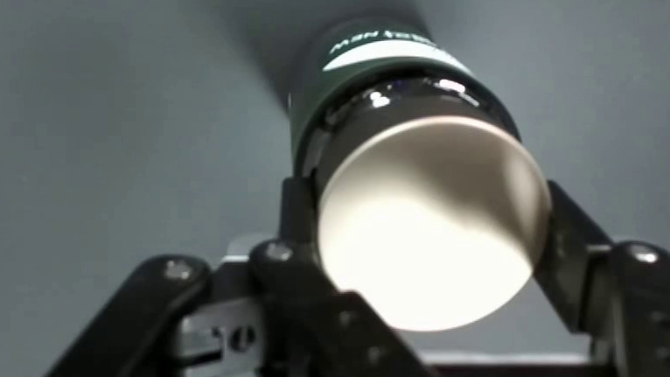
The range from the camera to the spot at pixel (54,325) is 28.8 centimetres.
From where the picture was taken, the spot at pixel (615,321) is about 10.2 centimetres away.
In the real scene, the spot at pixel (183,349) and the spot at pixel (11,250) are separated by 19.7 centimetres, point to point.
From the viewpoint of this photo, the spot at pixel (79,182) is 26.2 centimetres away.
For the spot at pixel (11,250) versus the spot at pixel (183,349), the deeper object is the spot at pixel (11,250).
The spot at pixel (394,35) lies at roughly 20.9 centimetres from the camera.
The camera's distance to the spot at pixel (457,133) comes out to 14.1 centimetres.
